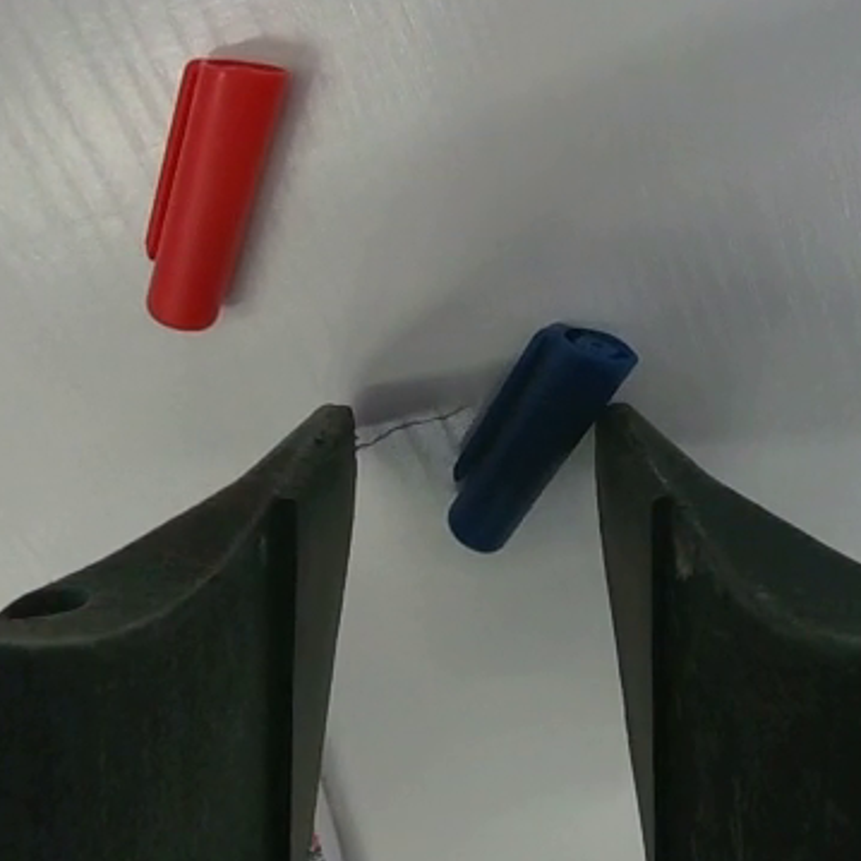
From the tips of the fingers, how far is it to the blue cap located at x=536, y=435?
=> 0.010 metres
